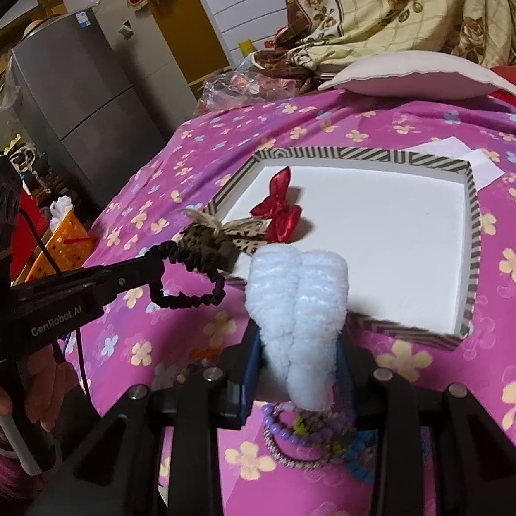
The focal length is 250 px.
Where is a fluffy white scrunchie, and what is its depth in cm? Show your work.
Position in the image: (297, 292)
Opposite edges: (254, 320), (338, 333)
Span in pixels = sqrt((338 - 254)**2 + (333 - 320)**2) = 85 px
Real span ~ 3.7 cm
Distance = focal length * real span / span in pixels = 250 * 3.7 / 85 = 10.9 cm
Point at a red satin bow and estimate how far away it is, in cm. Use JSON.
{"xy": [283, 214], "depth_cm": 29.2}
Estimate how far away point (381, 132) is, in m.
0.400
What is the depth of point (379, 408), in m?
0.062
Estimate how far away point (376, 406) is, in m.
0.063
